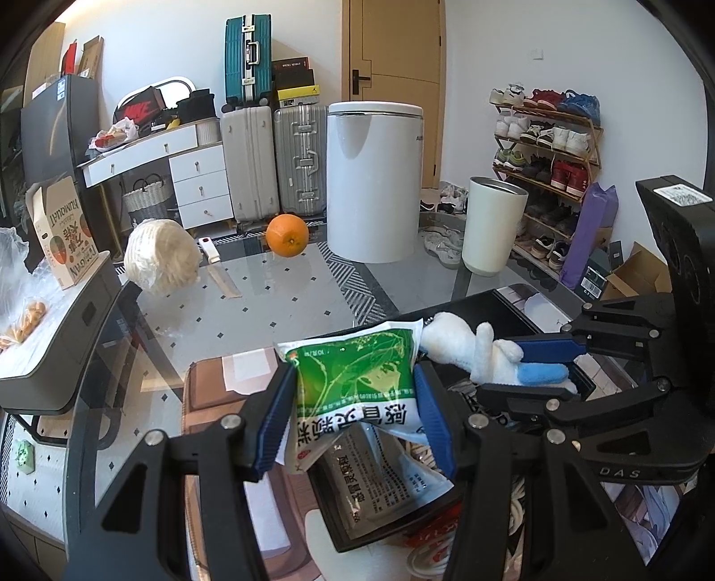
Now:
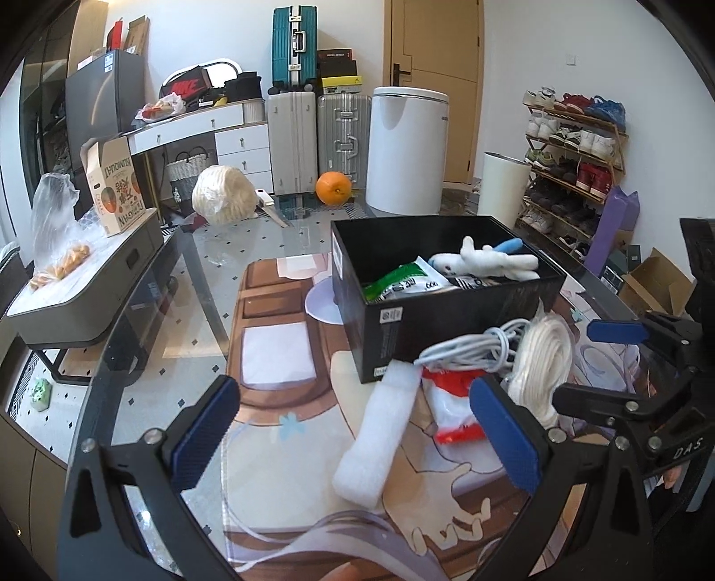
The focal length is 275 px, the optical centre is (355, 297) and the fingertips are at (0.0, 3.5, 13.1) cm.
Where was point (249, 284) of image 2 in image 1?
[192, 403]
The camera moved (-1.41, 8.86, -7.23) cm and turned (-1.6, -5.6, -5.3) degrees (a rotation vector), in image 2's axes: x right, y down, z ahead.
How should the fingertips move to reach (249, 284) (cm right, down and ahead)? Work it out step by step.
Same point in image 1: (192, 403)
Lens distortion: too large to triangulate
Depth ≈ 28.5 cm
Right of the camera ≈ -11.6 cm
Down from the camera ≈ -1.5 cm
From the fingertips = (right, down, depth) − fingertips = (-11.6, -1.5, 28.5) − (0.0, 3.5, 13.1) = (-11.6, -5.0, 15.4) cm
If I closed now, would that point be between the fingertips? no
